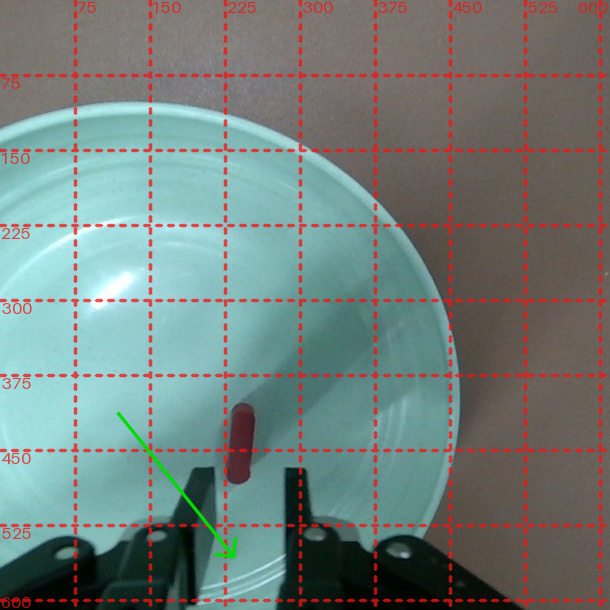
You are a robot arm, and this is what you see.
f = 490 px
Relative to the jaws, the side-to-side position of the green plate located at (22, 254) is 7.4 cm left.
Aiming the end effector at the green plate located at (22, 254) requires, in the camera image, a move up.
